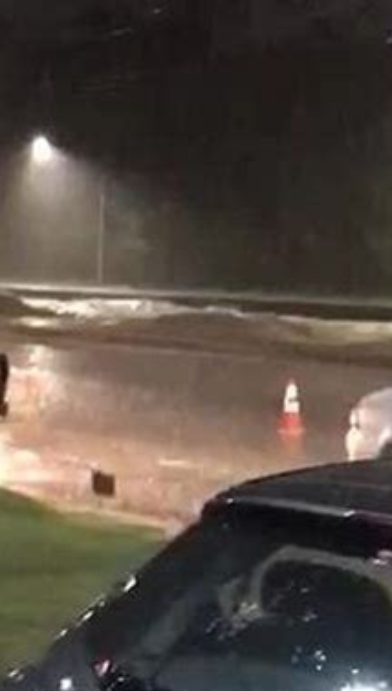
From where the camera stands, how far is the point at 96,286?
64.7 metres

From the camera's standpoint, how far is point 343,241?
5796 cm

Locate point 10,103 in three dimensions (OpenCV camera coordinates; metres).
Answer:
(-6.65, -8.65, 70.26)

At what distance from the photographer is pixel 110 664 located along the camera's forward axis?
351 cm

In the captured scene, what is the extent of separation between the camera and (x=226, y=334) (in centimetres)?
4201

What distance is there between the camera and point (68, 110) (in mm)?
67717

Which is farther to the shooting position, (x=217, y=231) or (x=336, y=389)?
(x=217, y=231)

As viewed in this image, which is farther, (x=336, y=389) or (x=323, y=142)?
(x=323, y=142)

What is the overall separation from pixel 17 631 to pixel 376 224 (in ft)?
160

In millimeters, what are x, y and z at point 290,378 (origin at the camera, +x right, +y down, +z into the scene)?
(1449, 505, 30296)

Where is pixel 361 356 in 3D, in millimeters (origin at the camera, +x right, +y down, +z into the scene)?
(2913, 192, 34646)

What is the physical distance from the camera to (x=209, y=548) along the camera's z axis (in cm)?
364

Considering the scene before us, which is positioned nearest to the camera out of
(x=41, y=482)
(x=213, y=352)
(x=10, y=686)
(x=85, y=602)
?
(x=10, y=686)

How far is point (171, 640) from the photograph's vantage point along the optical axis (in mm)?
3521

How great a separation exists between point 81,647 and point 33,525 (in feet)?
31.2

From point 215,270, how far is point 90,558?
165 ft

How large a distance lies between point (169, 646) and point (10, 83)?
68231 millimetres

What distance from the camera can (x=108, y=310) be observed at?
51.2 m

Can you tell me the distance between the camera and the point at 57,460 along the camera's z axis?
64.0 feet

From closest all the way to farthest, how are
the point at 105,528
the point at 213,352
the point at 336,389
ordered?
the point at 105,528
the point at 336,389
the point at 213,352

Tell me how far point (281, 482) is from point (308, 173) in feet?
183

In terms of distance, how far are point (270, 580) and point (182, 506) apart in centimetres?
1231
